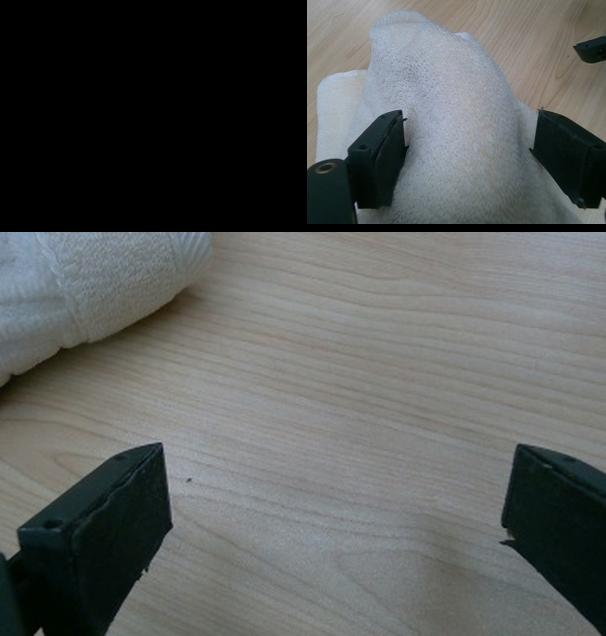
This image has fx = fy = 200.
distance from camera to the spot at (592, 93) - 21.4cm
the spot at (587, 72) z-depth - 22.3cm
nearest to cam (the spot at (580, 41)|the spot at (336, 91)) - The spot at (336, 91)
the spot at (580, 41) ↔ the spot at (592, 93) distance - 6.6cm
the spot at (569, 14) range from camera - 25.1cm
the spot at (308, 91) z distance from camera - 22.6cm
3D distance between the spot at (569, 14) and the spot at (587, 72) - 8.1cm
